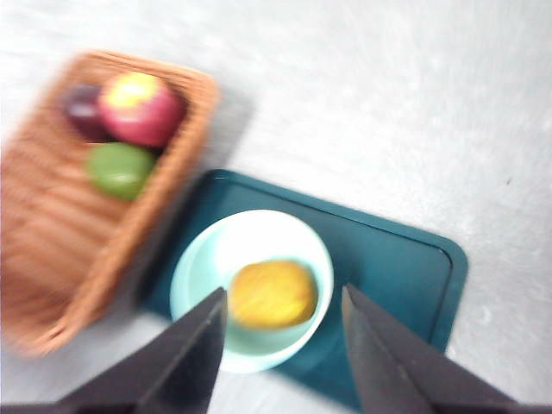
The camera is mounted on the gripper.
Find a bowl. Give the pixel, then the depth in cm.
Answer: x=208, y=276, 32.7 centimeters
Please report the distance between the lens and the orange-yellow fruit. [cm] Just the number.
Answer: 29.8
